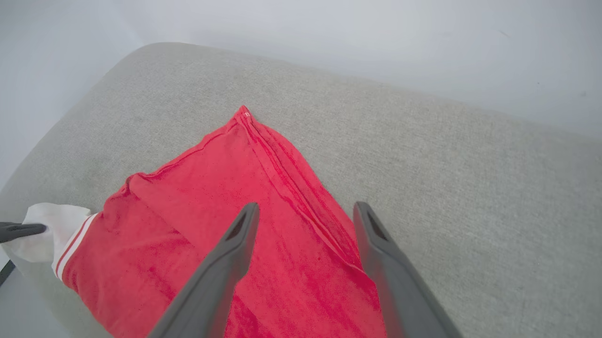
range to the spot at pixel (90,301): 24 centimeters
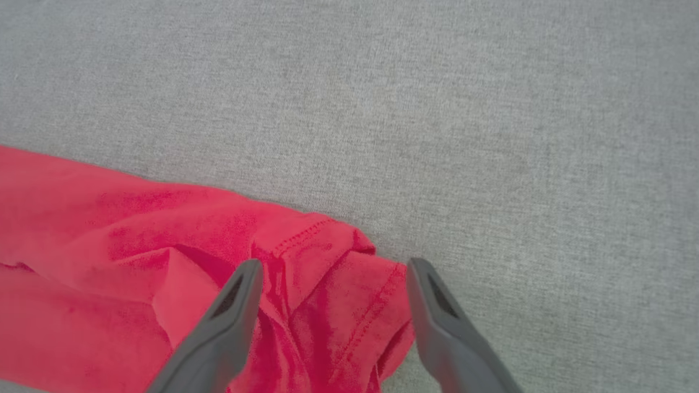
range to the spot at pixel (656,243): 17 centimeters
